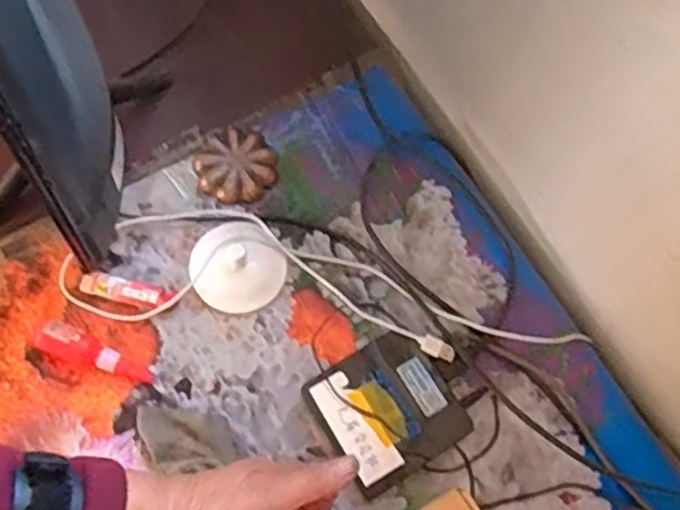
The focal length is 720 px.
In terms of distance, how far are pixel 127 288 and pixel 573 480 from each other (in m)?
0.39

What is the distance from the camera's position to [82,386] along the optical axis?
569 mm

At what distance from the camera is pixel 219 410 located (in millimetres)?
578

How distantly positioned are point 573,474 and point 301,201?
32.0cm

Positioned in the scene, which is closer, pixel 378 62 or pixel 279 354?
pixel 279 354

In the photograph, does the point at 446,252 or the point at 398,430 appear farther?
the point at 446,252

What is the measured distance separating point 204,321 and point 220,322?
0.01m

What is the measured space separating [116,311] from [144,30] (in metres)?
0.29

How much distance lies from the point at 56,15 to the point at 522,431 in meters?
0.49

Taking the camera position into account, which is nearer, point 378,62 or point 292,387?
point 292,387

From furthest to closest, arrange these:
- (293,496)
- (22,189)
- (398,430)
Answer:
1. (22,189)
2. (398,430)
3. (293,496)

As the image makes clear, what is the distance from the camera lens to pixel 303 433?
580mm

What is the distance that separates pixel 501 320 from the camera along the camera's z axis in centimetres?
61.3

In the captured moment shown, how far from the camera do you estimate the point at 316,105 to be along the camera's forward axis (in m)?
0.69

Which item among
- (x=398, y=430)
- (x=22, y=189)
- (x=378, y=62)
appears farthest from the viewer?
(x=378, y=62)

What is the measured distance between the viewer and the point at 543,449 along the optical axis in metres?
0.58

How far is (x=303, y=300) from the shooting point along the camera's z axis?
618mm

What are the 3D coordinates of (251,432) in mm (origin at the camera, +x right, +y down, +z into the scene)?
(-72, 143, 579)

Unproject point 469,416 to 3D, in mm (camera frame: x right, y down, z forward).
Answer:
(102, 128, 570)

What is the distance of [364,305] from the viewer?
0.62 meters

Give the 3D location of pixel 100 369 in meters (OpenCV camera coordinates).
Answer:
(-0.192, 0.092, 0.570)

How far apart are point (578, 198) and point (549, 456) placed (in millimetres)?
218

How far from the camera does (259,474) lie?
42.3 cm
